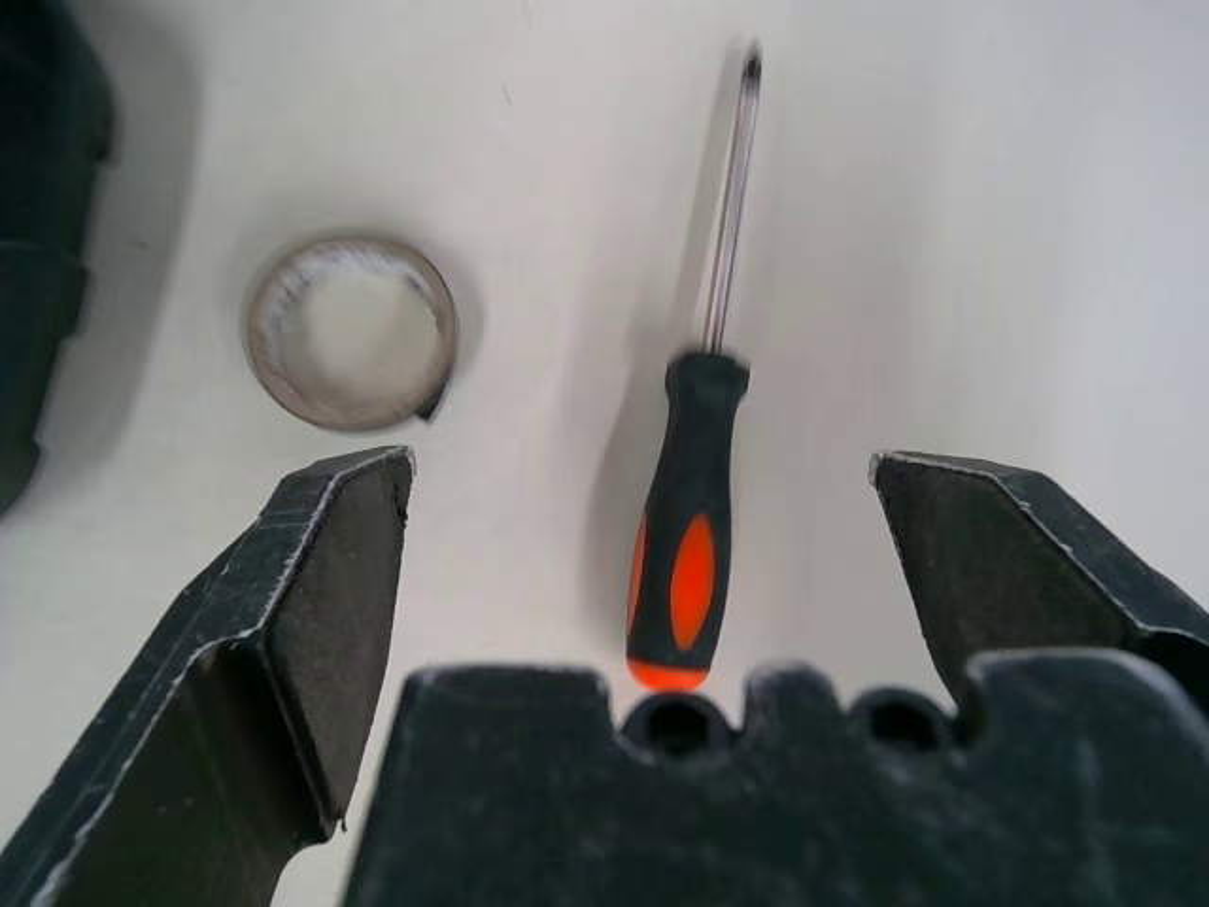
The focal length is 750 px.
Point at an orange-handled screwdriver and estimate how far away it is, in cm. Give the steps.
Pixel: (682, 552)
Opposite edges: (671, 363), (748, 374)
Size in the image = sqrt((748 - 671)**2 + (374 - 363)**2) = 78 px
Actual size ~ 2.2 cm
Depth = focal length * actual size / size in the image = 750 * 2.2 / 78 = 21.2 cm
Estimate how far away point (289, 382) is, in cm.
19.8
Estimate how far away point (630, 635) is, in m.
0.198
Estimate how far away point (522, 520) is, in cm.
21.3
